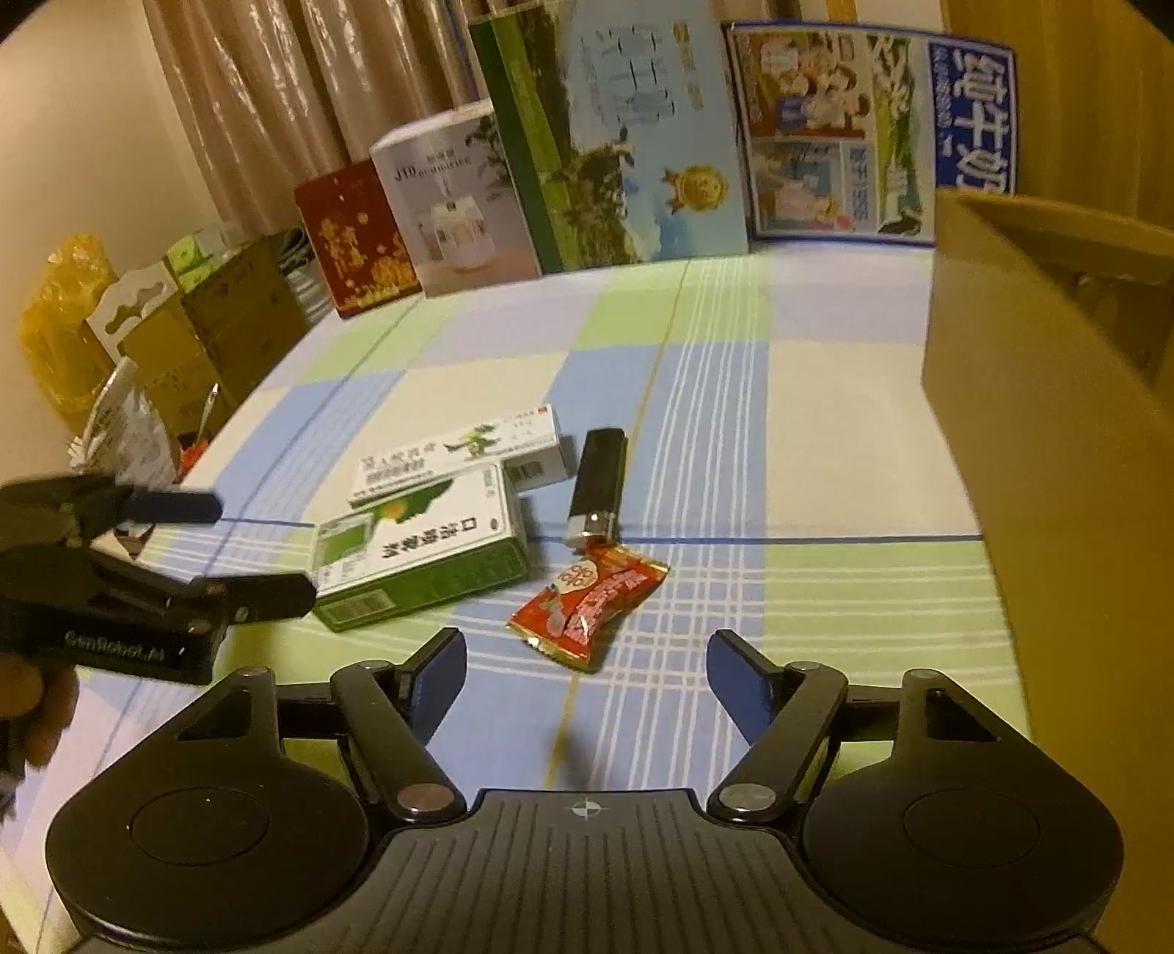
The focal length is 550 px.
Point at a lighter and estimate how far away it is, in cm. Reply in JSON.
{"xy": [593, 518], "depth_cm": 26.9}
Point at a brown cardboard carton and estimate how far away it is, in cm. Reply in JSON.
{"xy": [1009, 323], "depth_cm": 15.9}
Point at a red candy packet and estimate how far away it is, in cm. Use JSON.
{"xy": [564, 621], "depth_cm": 22.5}
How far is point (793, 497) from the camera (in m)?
0.26
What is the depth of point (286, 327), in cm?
119.4
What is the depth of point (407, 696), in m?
0.10
